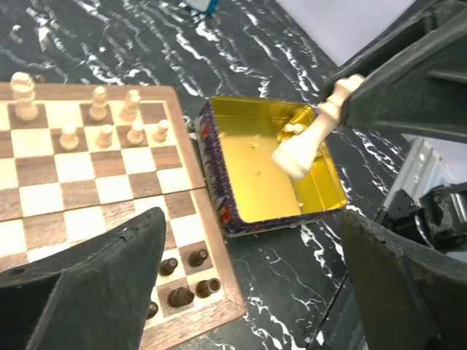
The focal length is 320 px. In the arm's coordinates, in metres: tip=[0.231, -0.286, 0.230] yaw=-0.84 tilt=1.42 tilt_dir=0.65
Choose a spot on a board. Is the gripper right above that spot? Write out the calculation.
Board: at (42, 196)
Where the gripper would land: (151, 290)
Error right in the image ≈ -0.113 m
Error up in the image ≈ 0.065 m
Image right, in the arm's axes = (cos(yaw), sin(yaw)) = (cos(-0.84), sin(-0.84)) = (0.667, -0.745)
Image up, in the arm's axes = (-sin(yaw), cos(yaw)) = (0.745, 0.667)
Move = error right × image right + error up × image up = -0.113 × (0.667, -0.745) + 0.065 × (0.745, 0.667) = (-0.027, 0.128) m
Goal = tip + move = (0.231, -0.286) + (-0.027, 0.128) = (0.204, -0.158) m
Length of the move = √((-0.027)² + 0.128²) = 0.131 m
Lined up (within 0.02 m)? 0.131 ≥ 0.02, so no
